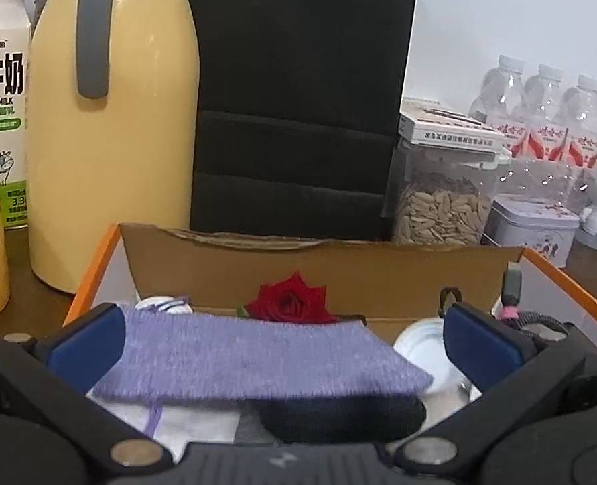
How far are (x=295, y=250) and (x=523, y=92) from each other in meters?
0.415

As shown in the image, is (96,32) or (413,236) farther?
(413,236)

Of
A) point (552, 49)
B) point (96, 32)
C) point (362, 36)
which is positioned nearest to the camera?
point (96, 32)

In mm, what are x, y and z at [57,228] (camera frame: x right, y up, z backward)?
(-178, 7, -341)

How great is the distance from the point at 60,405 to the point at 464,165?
46.2 centimetres

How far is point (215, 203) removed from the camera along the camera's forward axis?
1.622 feet

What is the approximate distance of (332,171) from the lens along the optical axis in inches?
19.26

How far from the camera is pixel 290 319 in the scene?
334mm

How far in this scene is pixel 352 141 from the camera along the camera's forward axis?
477mm

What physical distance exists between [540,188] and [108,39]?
533 mm

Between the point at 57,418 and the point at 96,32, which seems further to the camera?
the point at 96,32

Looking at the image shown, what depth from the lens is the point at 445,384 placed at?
23.4cm

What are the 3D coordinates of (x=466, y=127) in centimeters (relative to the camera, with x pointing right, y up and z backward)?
(15.9, 10.5, -44.3)

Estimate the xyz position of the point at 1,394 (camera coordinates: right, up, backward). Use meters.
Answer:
(-0.056, -0.031, -0.081)

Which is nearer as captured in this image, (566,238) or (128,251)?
(128,251)

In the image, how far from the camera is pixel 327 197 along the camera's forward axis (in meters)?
0.498

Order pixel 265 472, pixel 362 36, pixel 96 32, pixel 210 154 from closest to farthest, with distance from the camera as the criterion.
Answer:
pixel 265 472 → pixel 96 32 → pixel 362 36 → pixel 210 154

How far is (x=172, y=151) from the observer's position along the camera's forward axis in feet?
1.172

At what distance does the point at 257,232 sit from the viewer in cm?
50.8

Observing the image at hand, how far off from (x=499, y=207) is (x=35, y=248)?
1.548ft

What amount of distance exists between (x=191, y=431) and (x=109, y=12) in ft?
0.758

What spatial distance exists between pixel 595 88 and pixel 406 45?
31.1cm

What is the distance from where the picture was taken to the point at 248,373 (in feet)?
0.677
